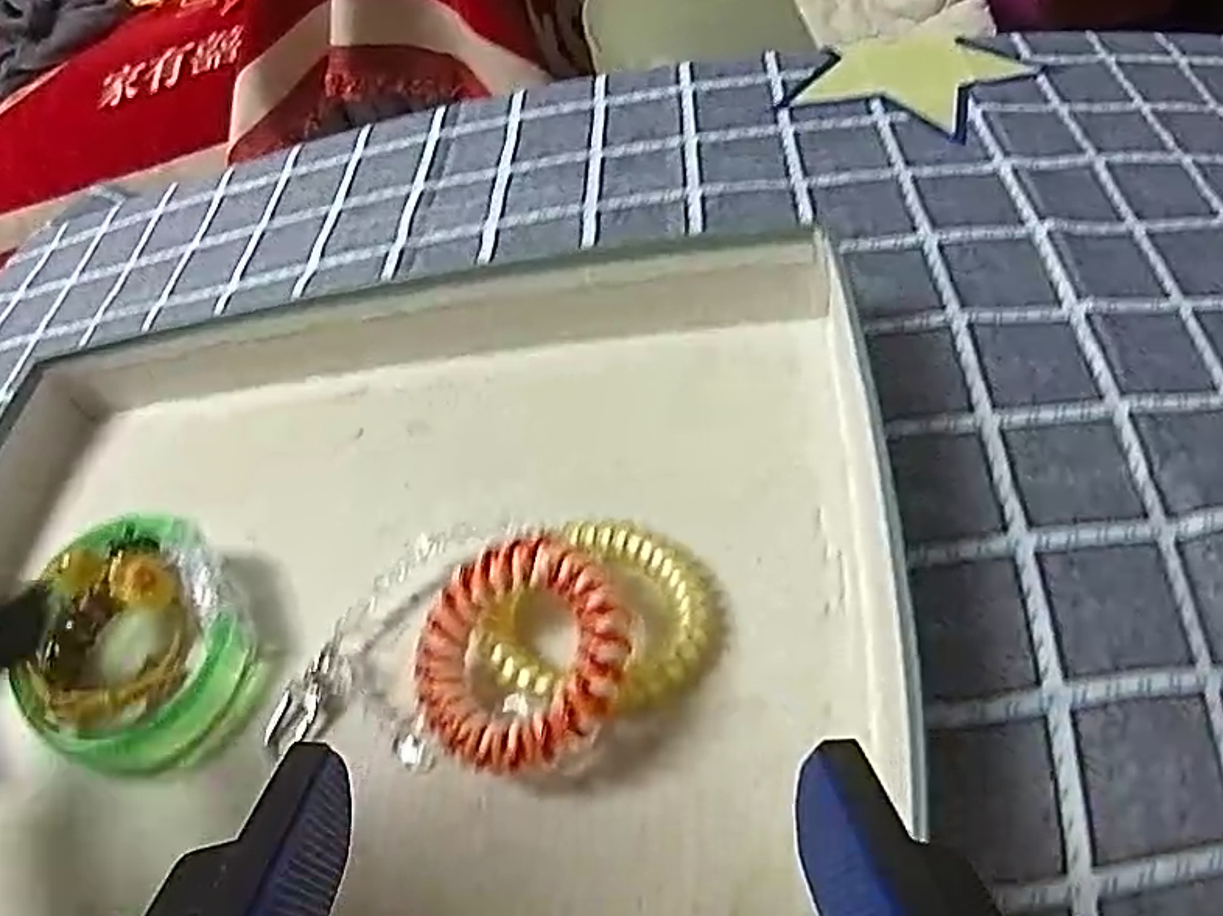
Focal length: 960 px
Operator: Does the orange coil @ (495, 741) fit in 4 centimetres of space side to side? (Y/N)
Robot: N.
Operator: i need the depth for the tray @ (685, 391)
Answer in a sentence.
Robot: In this image, the depth of the tray @ (685, 391) is roughly 27.4 centimetres.
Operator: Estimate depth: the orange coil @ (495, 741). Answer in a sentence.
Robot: The camera depth at the orange coil @ (495, 741) is 19.6 centimetres.
